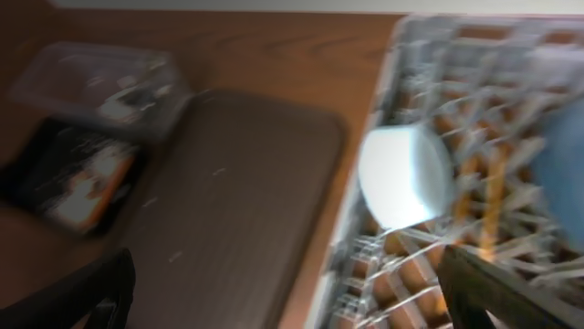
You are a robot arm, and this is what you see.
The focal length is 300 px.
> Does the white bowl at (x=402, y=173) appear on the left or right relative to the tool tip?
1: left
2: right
2
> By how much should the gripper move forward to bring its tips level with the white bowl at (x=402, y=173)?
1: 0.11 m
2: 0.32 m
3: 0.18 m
3
